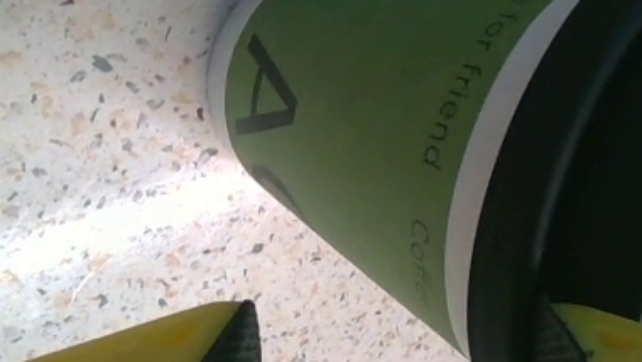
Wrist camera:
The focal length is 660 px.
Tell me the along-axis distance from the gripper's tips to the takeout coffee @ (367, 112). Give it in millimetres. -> That'd be 34mm.
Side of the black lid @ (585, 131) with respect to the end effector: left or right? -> Right!
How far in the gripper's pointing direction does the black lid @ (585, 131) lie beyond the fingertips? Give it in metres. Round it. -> About 0.01m, forward only.
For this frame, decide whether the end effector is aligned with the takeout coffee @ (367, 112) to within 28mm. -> Yep.
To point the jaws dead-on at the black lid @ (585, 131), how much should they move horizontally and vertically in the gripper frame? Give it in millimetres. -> The gripper should go 26mm right and 28mm up.
